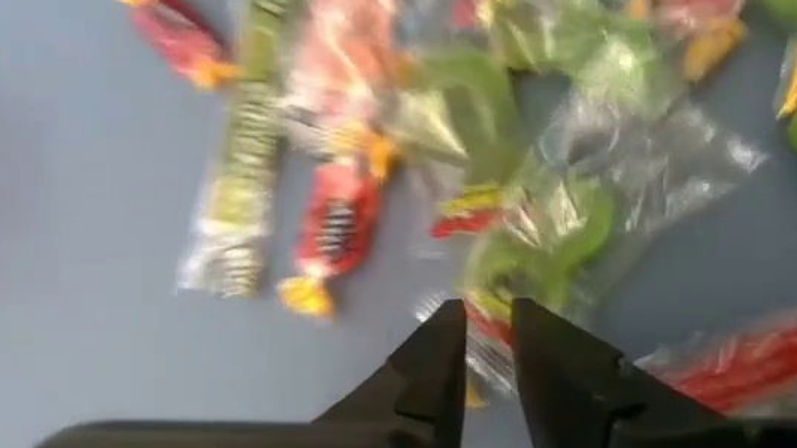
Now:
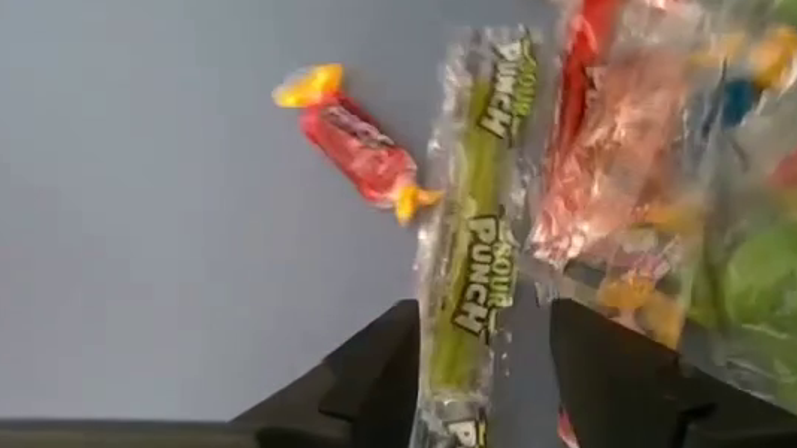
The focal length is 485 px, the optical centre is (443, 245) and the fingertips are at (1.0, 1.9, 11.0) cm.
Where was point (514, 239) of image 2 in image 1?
[274, 97]
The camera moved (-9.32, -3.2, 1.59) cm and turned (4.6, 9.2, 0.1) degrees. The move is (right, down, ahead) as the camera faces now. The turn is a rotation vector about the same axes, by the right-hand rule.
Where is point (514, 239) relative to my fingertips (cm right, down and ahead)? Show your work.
In image 1: (274, 97)
Lens distortion: small
Corrected for the turn = (274, 97) rotated by (-4.6, -9.2, -0.1) degrees = (185, 130)
Parallax in x = 185 - 514 = -329 px
Pixels from centre = 185 - 443 = -258 px
Depth = (focal length · move right - pixels from centre · move ahead) / parallax = (485 · (-9.32) - (-258) · 1.59) / (-329) = (-4520.2 - (-410.22)) / (-329) = -4109.98 / (-329) = 12.5 cm
Right of the camera = (x - centre x) · depth / focal length = (514 - 443) · 12.5 / 485 = 1.8 cm
Down from the camera = (y - centre y) · depth / focal length = (239 - 245) · 12.5 / 485 = -0.2 cm
From the fingertips = (right, down, depth) - fingertips = (1.8, -0.2, 12.5) - (1.0, 1.9, 11.0) = (0.8, -2.1, 1.5) cm
Is that point where the fingertips would close? no
